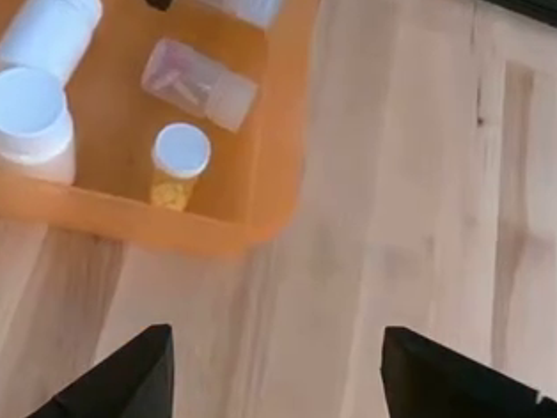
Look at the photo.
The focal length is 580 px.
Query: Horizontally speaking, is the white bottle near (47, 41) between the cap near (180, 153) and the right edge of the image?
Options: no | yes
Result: no
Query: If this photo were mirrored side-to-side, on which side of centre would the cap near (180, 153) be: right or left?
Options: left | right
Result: right
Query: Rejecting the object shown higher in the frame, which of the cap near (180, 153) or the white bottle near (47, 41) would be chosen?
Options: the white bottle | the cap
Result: the cap
